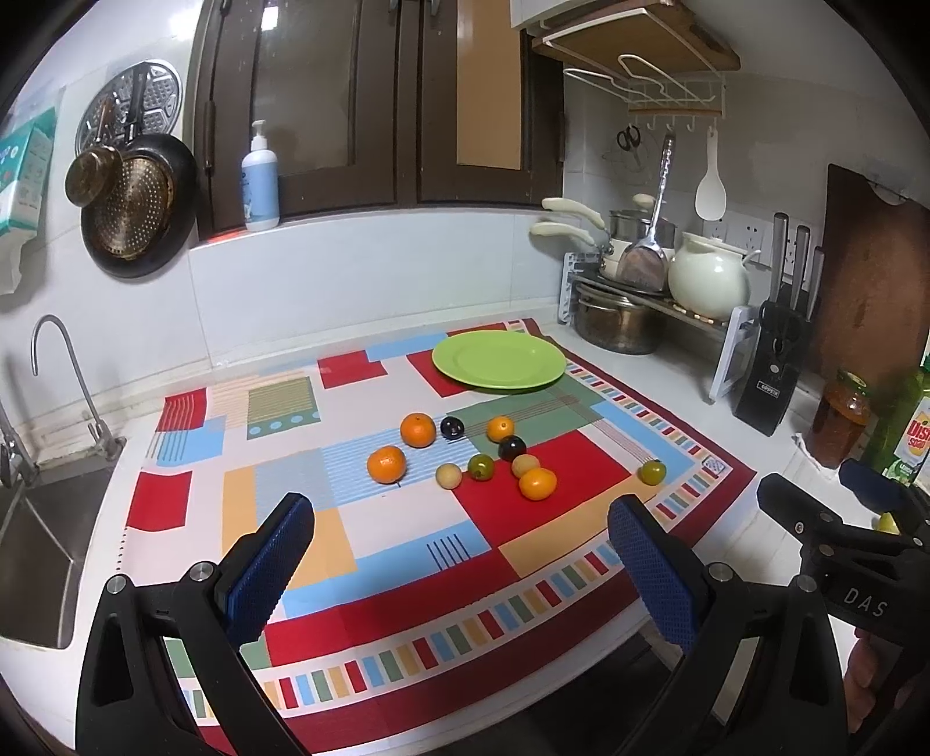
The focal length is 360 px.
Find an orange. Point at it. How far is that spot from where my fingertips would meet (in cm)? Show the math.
Where the fingertips would meet: at (460, 487), depth ≈ 13.1 cm
Orange: at (385, 463), depth ≈ 33.9 cm
Ahead = object depth − fingertip depth = 33.9 − 13.1 = 20.8 cm
Right of the fingertips ≈ -7.3 cm
Down from the fingertips ≈ 3.2 cm
Total distance = √(ahead² + right² + down²) = √(20.8² + (-7.3)² + 3.2²) = 22.3 cm
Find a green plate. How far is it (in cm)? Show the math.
Pixel: (511, 360)
Opposite edges: (432, 357), (566, 362)
Size in the image = √((566 − 432)² + (362 − 357)²) = 134 px
Real size ≈ 21.8 cm
Distance = focal length × real size ÷ size in the image = 360 × 21.8 ÷ 134 = 58.6 cm
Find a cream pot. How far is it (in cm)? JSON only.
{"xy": [708, 279], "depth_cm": 43.4}
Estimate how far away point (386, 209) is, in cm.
57.6
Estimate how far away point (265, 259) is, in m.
0.469
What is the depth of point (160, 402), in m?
0.443
